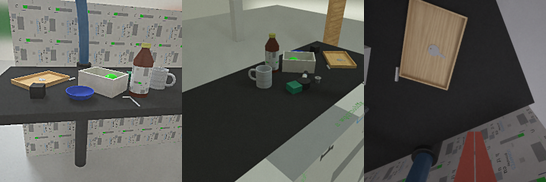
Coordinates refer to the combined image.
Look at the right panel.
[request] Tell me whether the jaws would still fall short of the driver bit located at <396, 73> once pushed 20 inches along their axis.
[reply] Nope.
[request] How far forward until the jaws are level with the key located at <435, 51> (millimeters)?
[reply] 300 millimeters.
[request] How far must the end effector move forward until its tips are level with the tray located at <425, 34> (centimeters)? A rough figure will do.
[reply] 30 centimeters.
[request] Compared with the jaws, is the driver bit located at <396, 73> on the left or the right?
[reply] Left.
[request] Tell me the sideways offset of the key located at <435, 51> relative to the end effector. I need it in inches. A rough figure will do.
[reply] 4 inches left.
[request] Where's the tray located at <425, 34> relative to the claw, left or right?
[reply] Left.
